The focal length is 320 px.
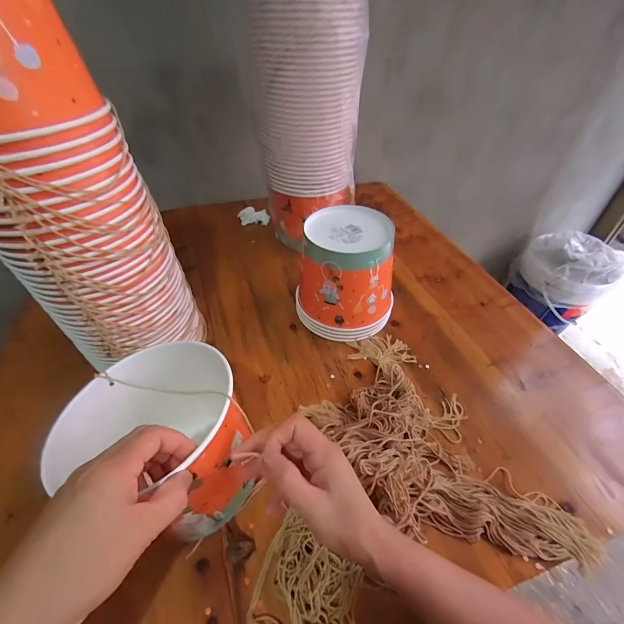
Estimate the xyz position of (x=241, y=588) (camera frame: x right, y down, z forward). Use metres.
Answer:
(-0.068, 0.269, 0.314)

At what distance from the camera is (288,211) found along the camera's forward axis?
0.626 meters

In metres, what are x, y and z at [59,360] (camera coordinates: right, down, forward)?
(-0.391, 0.075, 0.501)

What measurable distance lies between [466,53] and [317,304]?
77.2 centimetres

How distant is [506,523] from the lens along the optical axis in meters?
0.341

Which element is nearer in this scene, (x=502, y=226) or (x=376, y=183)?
(x=376, y=183)

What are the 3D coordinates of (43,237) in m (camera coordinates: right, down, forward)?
(-0.249, -0.069, 0.300)

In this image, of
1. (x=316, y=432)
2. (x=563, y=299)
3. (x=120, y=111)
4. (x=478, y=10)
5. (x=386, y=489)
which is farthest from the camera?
(x=563, y=299)

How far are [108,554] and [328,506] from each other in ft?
0.459

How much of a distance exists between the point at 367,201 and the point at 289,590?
0.801m

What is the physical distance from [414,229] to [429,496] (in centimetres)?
56.2

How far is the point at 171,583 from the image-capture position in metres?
0.316

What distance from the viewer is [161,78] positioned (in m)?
0.653

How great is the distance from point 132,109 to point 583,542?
0.957 meters

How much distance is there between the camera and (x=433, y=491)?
14.27 inches

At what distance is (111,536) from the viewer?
18.2 cm

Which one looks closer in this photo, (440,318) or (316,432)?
(316,432)

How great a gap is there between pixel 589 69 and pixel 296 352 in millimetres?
1181

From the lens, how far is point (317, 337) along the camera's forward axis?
52.8 centimetres

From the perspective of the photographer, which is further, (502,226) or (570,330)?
(570,330)

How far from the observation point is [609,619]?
2.597 feet

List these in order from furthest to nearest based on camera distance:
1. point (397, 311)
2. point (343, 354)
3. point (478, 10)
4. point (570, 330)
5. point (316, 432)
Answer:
point (570, 330) → point (478, 10) → point (397, 311) → point (343, 354) → point (316, 432)

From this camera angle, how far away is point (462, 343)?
20.22 inches
